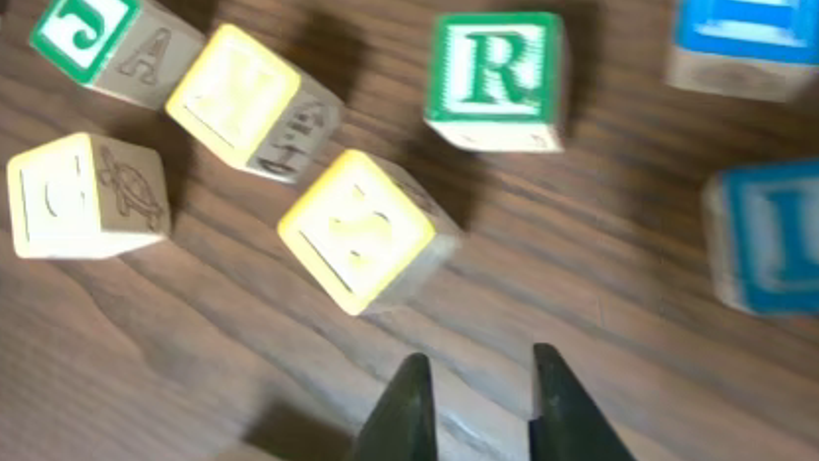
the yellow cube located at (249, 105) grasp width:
4.0 centimeters
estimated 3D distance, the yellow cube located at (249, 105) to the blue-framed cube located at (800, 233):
13.5 centimeters
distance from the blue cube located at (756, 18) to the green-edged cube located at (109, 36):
17.3 centimeters
